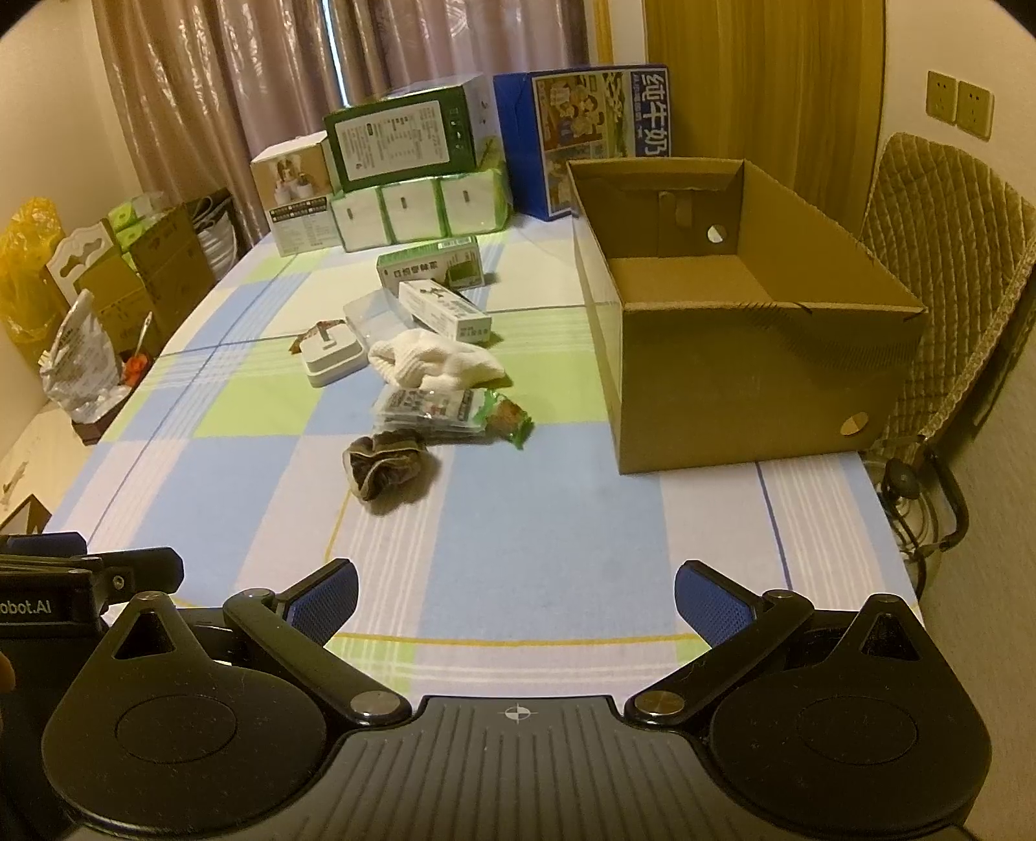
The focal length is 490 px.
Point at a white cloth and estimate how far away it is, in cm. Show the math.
Location: (426, 360)
Opposite edges: (433, 390), (439, 335)
Apparent span = sqrt((439 - 433)^2 + (390 - 335)^2) = 55 px
Real span: about 4.6 cm
Distance from the camera = focal length * real span / apparent span = 490 * 4.6 / 55 = 41.0 cm
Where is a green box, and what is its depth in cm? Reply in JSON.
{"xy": [426, 129], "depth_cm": 54.4}
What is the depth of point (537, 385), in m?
0.413
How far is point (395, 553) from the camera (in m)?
0.310
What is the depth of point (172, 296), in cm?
114.5
